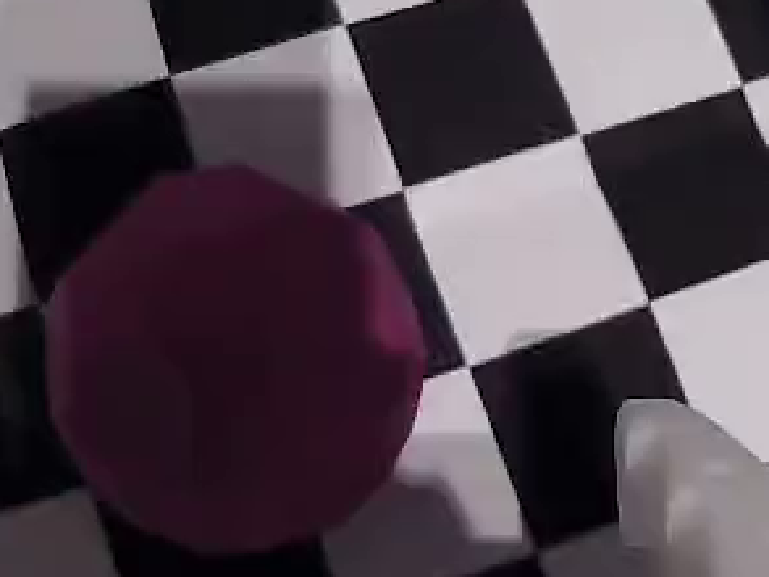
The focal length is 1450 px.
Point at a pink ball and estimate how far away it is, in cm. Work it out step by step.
Position in the image: (237, 350)
Opposite edges: (63, 281), (399, 448)
Span in pixels = sqrt((399 - 63)**2 + (448 - 281)**2) = 375 px
True span ~ 3.2 cm
Distance from the camera = focal length * true span / span in pixels = 1450 * 3.2 / 375 = 12.4 cm
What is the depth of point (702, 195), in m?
0.156
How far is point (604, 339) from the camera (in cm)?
14.9
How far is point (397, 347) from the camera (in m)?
0.122
